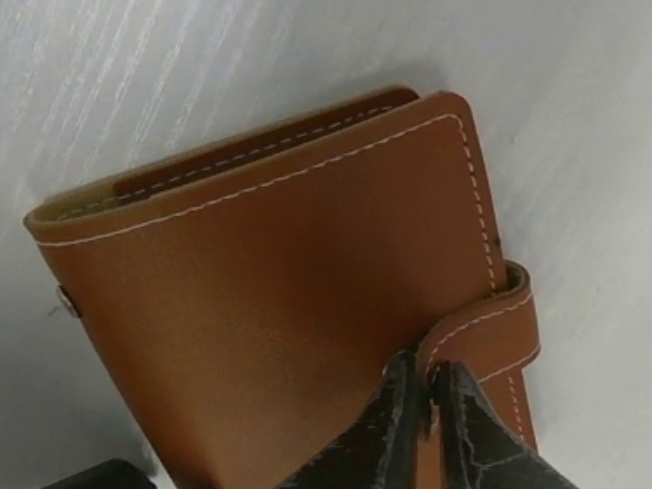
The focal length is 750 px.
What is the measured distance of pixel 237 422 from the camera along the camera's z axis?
0.493 feet

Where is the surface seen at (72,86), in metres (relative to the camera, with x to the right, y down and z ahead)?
(-0.041, -0.026, 0.134)

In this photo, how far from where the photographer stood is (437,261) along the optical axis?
0.147m

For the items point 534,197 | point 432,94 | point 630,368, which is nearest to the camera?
point 432,94

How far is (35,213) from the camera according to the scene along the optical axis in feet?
0.457

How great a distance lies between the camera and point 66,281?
136mm

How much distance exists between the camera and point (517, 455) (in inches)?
3.56

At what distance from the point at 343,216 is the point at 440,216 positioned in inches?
0.76

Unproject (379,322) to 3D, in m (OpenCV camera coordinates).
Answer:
(0.011, 0.016, 0.150)

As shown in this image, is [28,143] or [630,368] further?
[630,368]

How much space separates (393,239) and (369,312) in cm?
1.6

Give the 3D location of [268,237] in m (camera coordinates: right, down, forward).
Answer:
(-0.010, -0.001, 0.138)

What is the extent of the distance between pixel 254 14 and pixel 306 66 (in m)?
0.012

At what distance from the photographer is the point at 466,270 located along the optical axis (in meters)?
0.150

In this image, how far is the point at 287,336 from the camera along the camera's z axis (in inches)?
5.73

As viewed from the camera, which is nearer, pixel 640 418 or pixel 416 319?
pixel 416 319

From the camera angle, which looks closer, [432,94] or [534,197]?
[432,94]

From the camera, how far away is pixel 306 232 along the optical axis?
13.9 cm

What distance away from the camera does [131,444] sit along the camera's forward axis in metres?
0.165

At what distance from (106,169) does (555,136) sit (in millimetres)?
87

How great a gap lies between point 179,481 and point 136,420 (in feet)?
0.053

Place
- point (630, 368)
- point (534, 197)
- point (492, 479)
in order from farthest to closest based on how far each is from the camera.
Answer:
point (630, 368), point (534, 197), point (492, 479)
